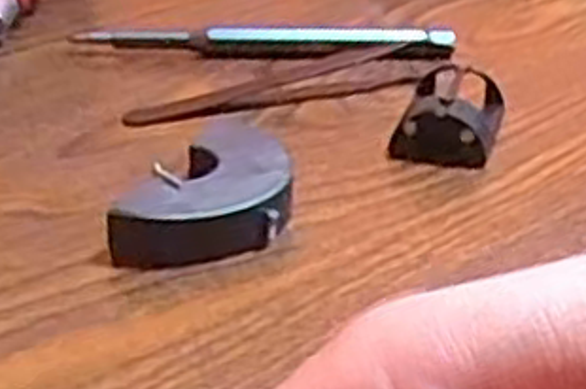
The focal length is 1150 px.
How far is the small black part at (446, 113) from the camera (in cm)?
36.4
